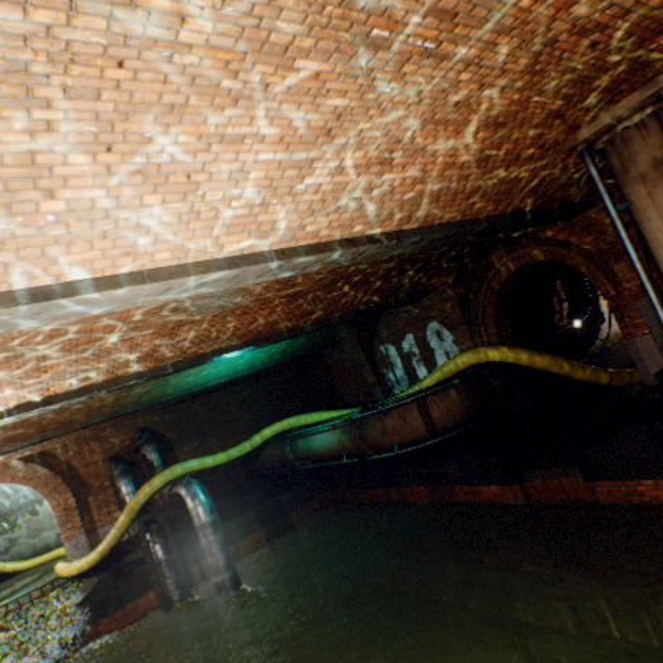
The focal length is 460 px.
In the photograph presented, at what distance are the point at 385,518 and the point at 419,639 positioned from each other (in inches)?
134

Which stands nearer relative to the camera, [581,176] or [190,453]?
[581,176]

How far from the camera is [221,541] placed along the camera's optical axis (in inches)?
509

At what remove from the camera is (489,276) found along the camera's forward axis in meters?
12.3

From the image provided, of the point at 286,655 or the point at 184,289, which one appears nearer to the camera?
the point at 184,289

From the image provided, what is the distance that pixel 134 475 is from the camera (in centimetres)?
1622

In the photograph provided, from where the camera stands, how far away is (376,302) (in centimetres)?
1166

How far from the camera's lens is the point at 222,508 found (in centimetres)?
1761

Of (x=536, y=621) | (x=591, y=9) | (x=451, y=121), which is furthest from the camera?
(x=536, y=621)

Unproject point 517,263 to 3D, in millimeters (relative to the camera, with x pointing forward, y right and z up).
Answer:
(11724, 4854, 1793)

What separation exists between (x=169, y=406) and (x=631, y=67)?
17.4 m

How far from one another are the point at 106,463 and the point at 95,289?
15.0 m

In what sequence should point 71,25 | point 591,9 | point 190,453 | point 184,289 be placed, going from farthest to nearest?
point 190,453, point 184,289, point 591,9, point 71,25

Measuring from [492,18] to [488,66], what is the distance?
581mm

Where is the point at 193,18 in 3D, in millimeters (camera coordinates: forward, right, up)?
(2220, -652, 1504)

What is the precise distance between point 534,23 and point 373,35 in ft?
4.32

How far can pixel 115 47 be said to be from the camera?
88.1 inches

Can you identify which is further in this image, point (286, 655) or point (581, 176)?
point (286, 655)

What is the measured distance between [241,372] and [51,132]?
12.6 m

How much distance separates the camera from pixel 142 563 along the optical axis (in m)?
15.0

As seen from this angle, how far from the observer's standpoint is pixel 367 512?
1628 cm

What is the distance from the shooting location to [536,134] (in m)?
5.17

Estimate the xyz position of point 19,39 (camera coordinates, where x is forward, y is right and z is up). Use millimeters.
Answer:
(2048, -1334, 1260)
